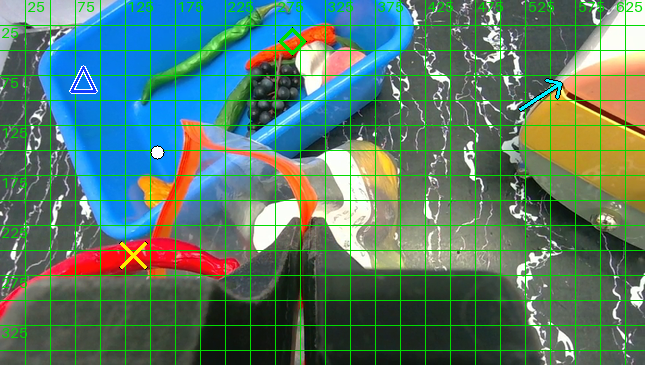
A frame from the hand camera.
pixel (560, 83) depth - 24.5 cm.
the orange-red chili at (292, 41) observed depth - 47.2 cm.
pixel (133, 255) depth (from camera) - 16.0 cm.
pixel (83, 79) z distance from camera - 44.7 cm.
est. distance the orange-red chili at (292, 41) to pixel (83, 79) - 29.3 cm.
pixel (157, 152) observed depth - 49.2 cm.
